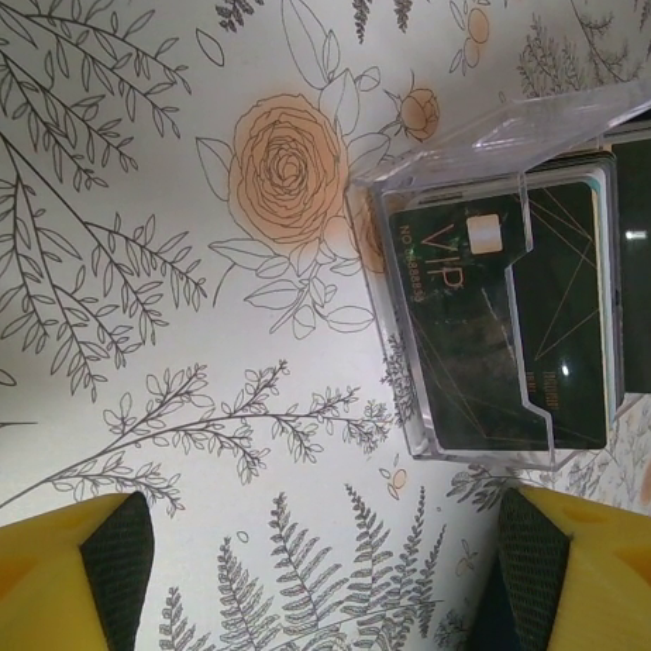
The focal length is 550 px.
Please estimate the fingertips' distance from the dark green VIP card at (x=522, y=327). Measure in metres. 0.086
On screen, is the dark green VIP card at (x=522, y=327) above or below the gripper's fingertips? above
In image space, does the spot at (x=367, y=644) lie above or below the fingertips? below
